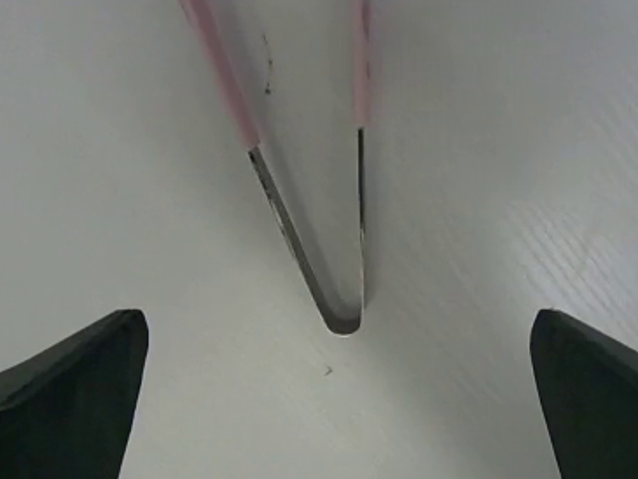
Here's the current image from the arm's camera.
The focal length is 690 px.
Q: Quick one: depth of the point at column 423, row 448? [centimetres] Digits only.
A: 30.1
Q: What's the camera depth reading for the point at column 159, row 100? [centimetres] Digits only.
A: 28.2
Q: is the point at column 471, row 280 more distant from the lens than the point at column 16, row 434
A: Yes
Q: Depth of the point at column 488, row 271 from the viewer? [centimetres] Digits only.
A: 27.6
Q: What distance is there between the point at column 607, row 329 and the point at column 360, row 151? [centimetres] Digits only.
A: 12.3
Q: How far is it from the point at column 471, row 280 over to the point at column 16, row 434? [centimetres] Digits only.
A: 21.2
